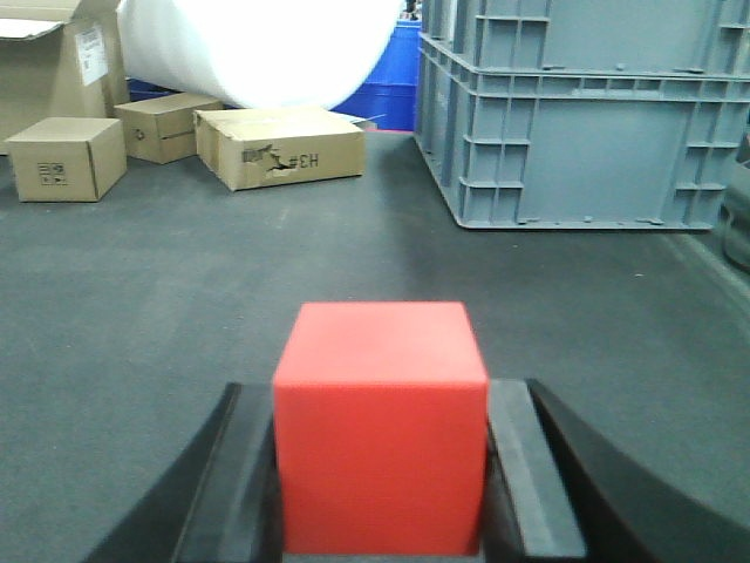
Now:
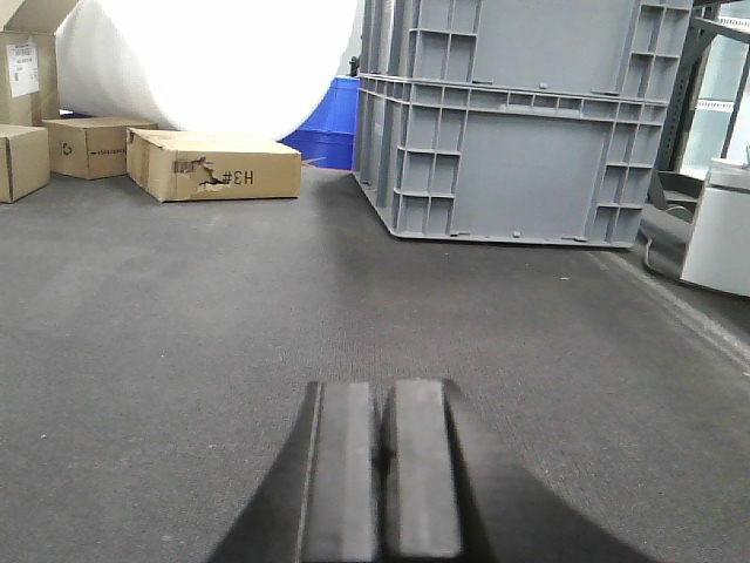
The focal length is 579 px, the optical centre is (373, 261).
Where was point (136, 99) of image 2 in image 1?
[199, 76]
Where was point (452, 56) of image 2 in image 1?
[522, 43]
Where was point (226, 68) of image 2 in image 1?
[285, 37]
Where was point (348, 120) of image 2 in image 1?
[409, 70]
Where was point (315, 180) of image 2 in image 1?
[378, 148]
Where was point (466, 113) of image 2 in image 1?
[537, 101]
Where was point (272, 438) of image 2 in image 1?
hidden
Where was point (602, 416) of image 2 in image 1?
[676, 460]
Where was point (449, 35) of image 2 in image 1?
[518, 22]
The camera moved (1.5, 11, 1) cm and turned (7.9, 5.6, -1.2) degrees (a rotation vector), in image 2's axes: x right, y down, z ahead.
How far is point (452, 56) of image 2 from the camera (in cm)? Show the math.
Match in image 1: (522, 43)
Lens distortion: small
With the camera's turn undone = (522, 43) rotated by (-7.9, -5.6, 1.2) degrees = (462, 136)
Shift in y = 136 − 56 = 80 px
Pixels from centre = 136 − 261 = -125 px
Depth = (focal length × move down − pixels from centre × move ahead) / shift = (579 × 11 − (-125) × 1) / 80 = (6369 − (-125)) / 80 = 6494 / 80 = 81.2 cm
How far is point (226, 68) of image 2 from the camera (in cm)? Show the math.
Match in image 1: (285, 37)
Lens distortion: small
With the camera's turn undone = (285, 37) rotated by (-7.9, -5.6, 1.2) degrees = (235, 119)
Shift in y = 119 − 68 = 51 px
Pixels from centre = 119 − 261 = -142 px
Depth = (focal length × move down − pixels from centre × move ahead) / shift = (579 × 11 − (-142) × 1) / 51 = (6369 − (-142)) / 51 = 6511 / 51 = 127.7 cm
